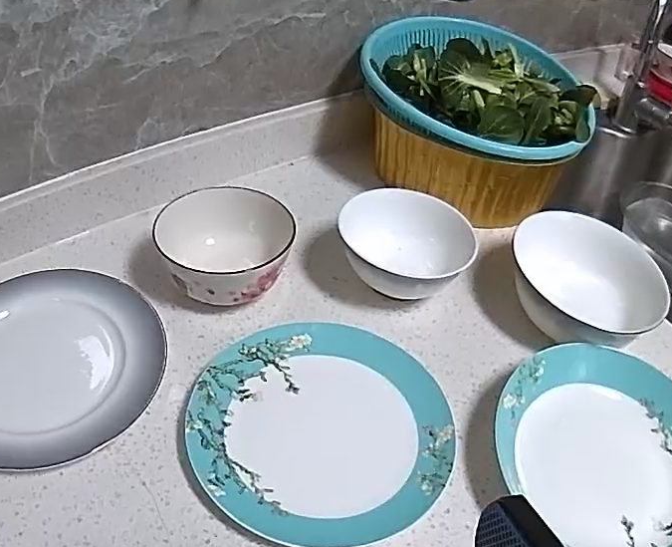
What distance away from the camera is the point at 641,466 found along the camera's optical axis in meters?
0.439

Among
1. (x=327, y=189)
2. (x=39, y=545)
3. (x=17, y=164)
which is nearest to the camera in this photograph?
(x=39, y=545)

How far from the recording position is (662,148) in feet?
3.043

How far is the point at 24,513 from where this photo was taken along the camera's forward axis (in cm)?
36.5

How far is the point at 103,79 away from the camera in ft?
1.626

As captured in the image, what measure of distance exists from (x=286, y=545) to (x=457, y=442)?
0.525 ft

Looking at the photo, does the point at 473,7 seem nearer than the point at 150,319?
No

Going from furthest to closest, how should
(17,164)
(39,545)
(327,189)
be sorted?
1. (327,189)
2. (17,164)
3. (39,545)

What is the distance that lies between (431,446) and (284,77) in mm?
408

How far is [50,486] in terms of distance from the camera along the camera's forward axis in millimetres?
385

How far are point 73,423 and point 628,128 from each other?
95.6 centimetres

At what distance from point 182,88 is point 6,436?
0.352 meters

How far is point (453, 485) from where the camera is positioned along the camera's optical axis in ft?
1.399

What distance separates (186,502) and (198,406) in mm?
73

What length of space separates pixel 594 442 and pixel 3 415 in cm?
46.7

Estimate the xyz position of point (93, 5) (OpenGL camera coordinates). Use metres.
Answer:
(-0.191, 0.229, -0.455)

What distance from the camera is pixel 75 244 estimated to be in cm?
55.5

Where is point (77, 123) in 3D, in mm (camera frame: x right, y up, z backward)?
(-222, 138, -503)

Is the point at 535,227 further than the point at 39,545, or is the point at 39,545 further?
the point at 535,227

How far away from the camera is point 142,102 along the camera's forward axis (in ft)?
1.769

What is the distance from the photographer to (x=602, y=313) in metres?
0.569

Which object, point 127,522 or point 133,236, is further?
point 133,236

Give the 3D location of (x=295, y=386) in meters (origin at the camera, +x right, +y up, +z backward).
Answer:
(-0.030, -0.084, -0.458)
